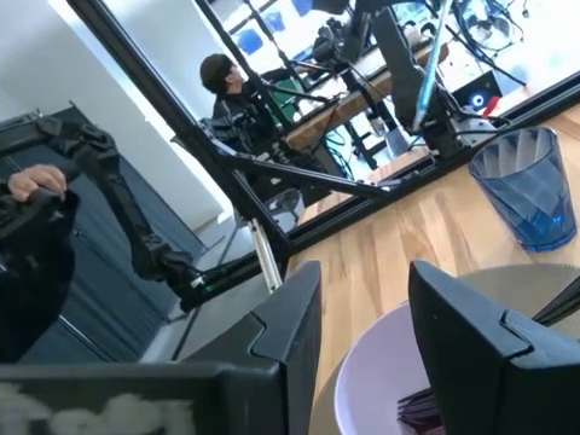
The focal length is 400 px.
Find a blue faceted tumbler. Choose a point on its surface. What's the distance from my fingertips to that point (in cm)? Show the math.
Where the fingertips would meet: pixel (374, 282), depth ≈ 10.9 cm
Blue faceted tumbler: pixel (540, 197), depth ≈ 38.5 cm
Forward = object depth − fingertip depth = 38.5 − 10.9 = 27.6 cm
Right of the fingertips ≈ 19.0 cm
Down from the fingertips ≈ -3.6 cm
Distance = √(forward² + right² + down²) = √(27.6² + 19.0² + (-3.6)²) = 33.7 cm
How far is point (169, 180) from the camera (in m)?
3.791
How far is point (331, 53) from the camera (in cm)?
159.6
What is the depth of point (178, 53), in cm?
358.9
